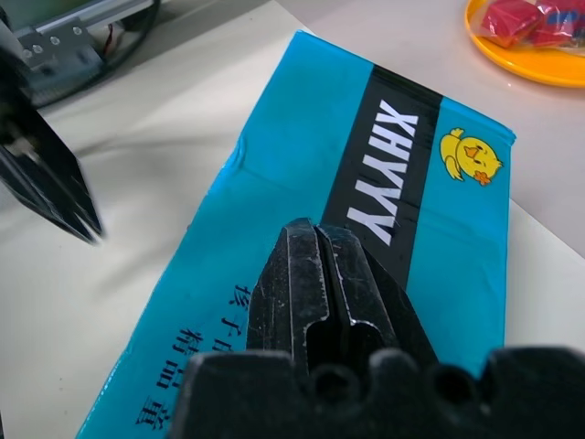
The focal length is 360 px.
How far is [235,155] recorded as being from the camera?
0.404 feet

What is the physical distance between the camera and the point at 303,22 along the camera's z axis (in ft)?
1.24

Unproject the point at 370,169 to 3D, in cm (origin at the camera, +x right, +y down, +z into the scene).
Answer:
(3.0, -1.8, 13.4)

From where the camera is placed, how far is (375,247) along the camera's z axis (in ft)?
0.39

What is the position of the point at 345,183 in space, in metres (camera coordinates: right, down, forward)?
(0.020, -0.012, 0.129)

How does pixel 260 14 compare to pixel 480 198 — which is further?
pixel 260 14

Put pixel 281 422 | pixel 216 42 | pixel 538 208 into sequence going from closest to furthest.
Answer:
pixel 281 422 → pixel 538 208 → pixel 216 42

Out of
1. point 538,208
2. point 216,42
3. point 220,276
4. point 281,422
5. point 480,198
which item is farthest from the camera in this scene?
point 216,42

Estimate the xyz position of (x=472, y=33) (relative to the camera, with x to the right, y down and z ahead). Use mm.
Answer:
(166, -167, 327)

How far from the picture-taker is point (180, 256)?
0.340 ft

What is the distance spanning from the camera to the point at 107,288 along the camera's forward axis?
0.24 metres

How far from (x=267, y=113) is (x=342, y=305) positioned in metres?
0.09

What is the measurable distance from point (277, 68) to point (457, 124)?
0.08 m

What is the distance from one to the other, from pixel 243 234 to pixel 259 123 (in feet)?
0.15

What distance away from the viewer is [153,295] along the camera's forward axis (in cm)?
9.7

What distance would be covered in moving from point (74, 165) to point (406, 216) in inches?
6.48

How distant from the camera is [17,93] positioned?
179 mm

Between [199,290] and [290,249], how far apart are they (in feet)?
0.11

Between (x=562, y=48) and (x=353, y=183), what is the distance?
31.8 centimetres

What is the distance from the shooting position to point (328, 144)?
135mm

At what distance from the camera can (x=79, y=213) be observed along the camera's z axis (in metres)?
0.17

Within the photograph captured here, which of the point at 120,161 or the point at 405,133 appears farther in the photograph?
the point at 120,161

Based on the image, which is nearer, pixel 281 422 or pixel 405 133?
pixel 281 422
